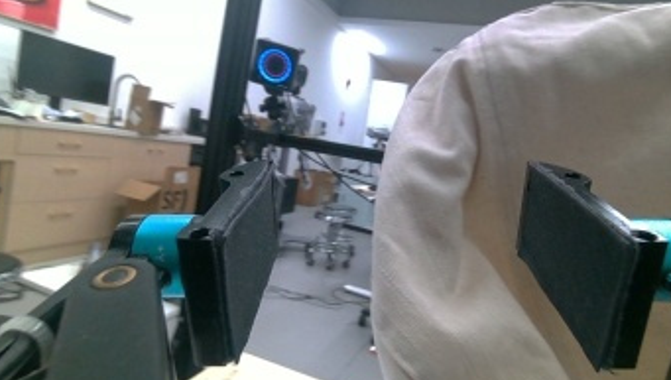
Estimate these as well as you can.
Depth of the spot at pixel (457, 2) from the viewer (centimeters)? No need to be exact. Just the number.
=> 533
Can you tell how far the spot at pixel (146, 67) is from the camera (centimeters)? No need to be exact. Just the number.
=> 354
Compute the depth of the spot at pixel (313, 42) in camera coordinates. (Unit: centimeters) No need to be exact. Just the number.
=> 570
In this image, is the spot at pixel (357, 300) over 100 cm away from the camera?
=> yes
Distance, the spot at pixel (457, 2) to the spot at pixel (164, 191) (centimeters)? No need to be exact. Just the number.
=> 439
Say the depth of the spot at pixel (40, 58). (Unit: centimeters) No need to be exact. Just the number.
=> 277
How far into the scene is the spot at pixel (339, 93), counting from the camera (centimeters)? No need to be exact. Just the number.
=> 589
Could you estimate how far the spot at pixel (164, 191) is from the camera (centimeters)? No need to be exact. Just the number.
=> 288
